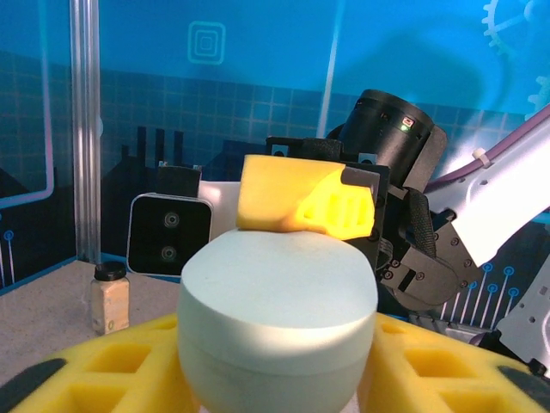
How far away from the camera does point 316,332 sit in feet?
0.183

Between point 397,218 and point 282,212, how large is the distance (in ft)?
0.545

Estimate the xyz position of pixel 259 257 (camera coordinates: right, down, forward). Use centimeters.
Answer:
(-0.3, 1.1, 7.3)

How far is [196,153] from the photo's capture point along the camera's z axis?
0.695m

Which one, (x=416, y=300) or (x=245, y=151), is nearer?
(x=416, y=300)

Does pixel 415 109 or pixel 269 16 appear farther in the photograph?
pixel 269 16

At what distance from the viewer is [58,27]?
0.632 meters

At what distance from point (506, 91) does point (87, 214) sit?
0.867 meters

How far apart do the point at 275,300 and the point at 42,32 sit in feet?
2.514

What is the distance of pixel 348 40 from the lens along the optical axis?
591 mm

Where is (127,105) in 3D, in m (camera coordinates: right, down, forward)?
(-0.311, -0.212, 0.701)

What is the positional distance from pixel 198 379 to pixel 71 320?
1.905ft

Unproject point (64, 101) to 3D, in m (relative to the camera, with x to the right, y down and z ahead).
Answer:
(-0.428, -0.213, 0.674)

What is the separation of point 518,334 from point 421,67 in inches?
17.55

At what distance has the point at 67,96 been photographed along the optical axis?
676 mm

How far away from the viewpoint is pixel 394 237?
0.232 m

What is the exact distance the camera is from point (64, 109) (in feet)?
2.215

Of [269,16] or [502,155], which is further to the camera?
[269,16]

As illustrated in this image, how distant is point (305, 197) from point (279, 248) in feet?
0.072

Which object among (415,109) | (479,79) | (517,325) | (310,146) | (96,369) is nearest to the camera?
(96,369)

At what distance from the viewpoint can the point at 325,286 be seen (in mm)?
66

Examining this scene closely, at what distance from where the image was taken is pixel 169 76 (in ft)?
2.198

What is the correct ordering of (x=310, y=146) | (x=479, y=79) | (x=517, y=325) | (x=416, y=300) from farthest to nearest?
(x=479, y=79) > (x=517, y=325) > (x=416, y=300) > (x=310, y=146)
